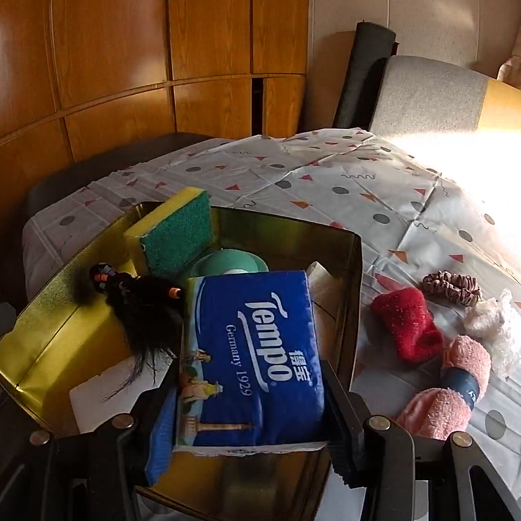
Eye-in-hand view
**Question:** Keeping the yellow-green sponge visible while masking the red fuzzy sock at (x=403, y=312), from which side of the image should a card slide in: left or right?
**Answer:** Right.

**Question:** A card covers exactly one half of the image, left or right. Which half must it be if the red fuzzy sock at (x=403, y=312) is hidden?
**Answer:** Right.

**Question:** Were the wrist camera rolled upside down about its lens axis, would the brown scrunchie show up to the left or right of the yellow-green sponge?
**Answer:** Left.

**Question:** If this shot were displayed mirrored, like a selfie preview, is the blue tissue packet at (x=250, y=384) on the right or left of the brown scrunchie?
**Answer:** Right.

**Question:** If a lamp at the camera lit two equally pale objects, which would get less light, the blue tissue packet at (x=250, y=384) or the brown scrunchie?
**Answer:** The brown scrunchie.

